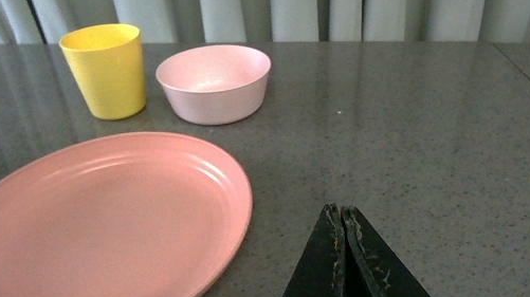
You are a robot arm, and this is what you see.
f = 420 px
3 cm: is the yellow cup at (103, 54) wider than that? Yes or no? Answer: yes
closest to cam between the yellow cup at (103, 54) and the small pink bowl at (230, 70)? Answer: Closer: the yellow cup
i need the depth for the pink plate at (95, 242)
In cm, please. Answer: 29.6 cm.
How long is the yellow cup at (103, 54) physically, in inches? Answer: About 4.0 in.
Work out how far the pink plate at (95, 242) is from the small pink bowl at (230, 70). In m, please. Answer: approx 0.270 m
